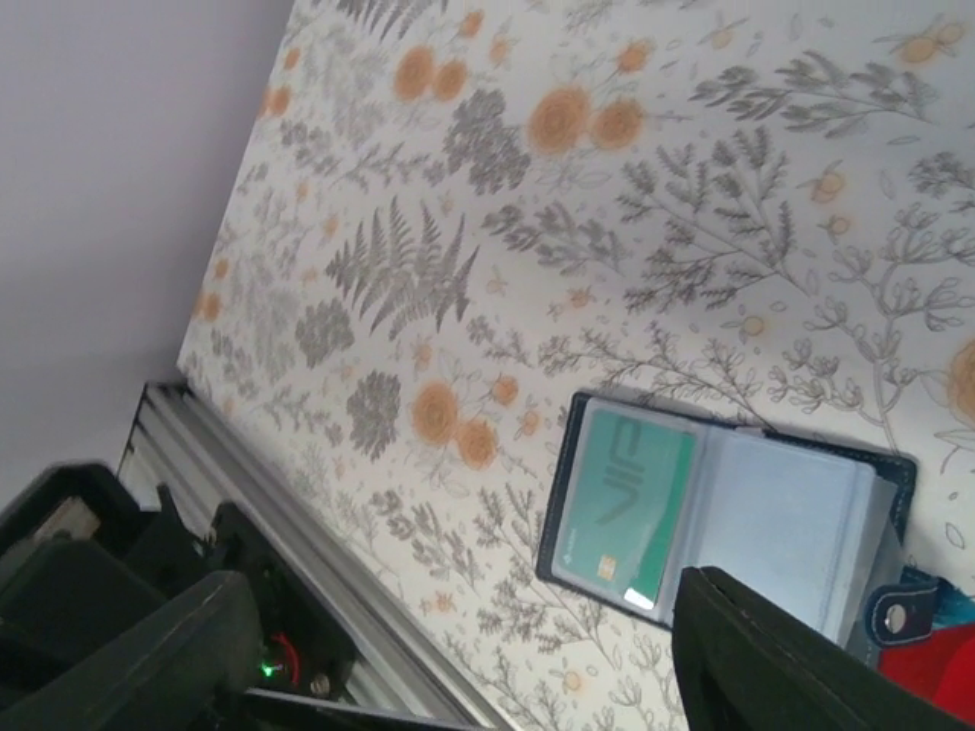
The real width of the teal card is roughly 56 millimetres.
Tip to tip, the teal card measures about 89 millimetres.
